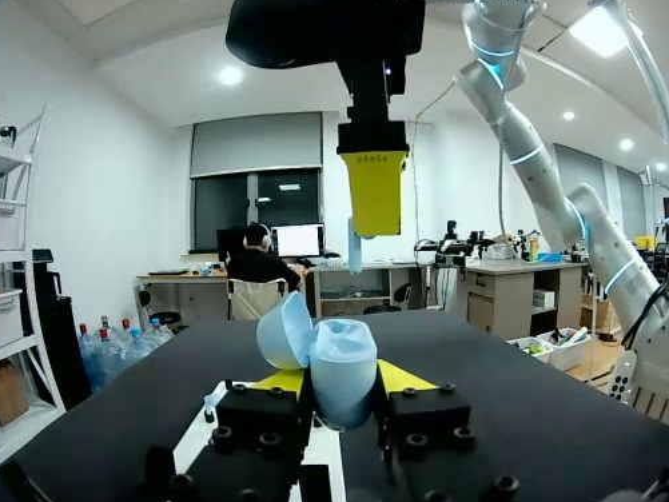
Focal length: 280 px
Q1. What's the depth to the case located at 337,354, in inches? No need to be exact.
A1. Approximately 4 in.

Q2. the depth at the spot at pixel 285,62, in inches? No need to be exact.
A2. Somewhere near 5 in.

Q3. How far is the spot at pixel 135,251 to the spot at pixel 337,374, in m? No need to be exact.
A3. The distance is about 2.88 m.

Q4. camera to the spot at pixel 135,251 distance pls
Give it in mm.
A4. The spot at pixel 135,251 sits about 2229 mm away.

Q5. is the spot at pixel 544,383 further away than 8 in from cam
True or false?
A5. true

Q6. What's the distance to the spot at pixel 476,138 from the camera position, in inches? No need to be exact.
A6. The camera is 115 in from the spot at pixel 476,138.

